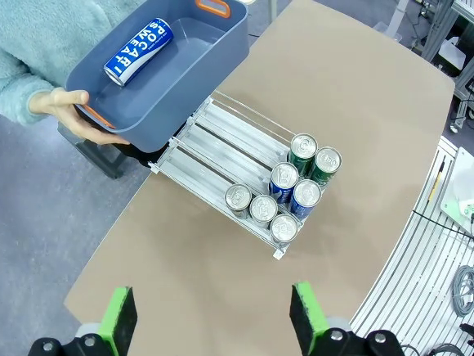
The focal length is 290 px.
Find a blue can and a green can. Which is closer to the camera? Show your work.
Blue can: at (155, 36), depth ≈ 45.0 cm
Green can: at (304, 145), depth ≈ 53.4 cm
Depths: 45.0 < 53.4
Answer: blue can
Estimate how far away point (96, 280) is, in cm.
69.3
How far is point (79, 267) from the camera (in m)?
1.653
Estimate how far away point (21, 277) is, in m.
1.694
